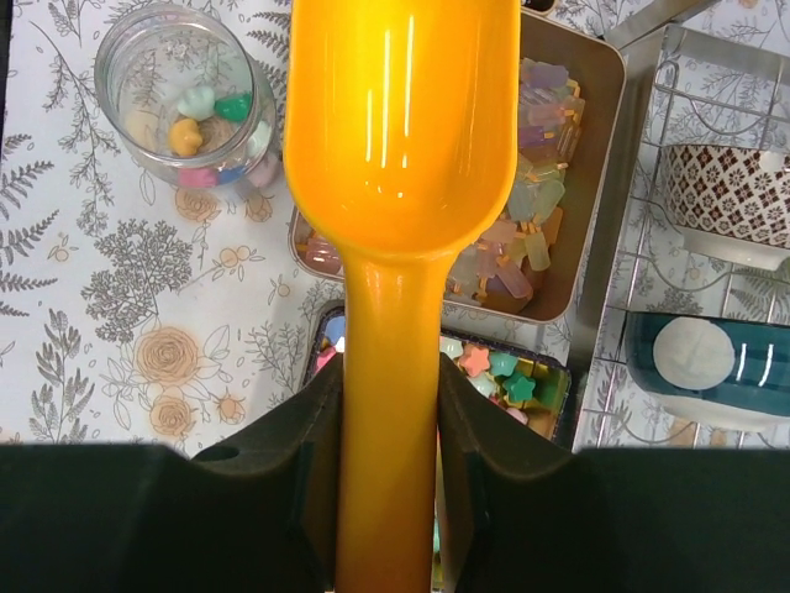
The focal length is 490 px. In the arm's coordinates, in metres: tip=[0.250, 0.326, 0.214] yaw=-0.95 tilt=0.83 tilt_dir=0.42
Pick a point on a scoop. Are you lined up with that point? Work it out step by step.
Scoop: at (404, 85)
Where the gripper would land if lowered straight down: (390, 364)
Offset right in the picture ~ 0.002 m
Offset up in the picture ~ 0.081 m
Picture right, in the arm's axes = (cos(yaw), sin(yaw)) = (cos(-0.95), sin(-0.95)) = (0.582, -0.813)
Picture up, in the arm's axes = (-sin(yaw), cos(yaw)) = (0.813, 0.582)
Move = offset right * picture right + offset up * picture up = 0.002 * (0.582, -0.813) + 0.081 * (0.813, 0.582) = (0.067, 0.046) m
Target = tip + move = (0.250, 0.326) + (0.067, 0.046) = (0.317, 0.372) m
Length of the move = sqrt(0.067**2 + 0.046**2) = 0.081 m
Lined up (within 0.02 m)? 0.081 >= 0.02, so no
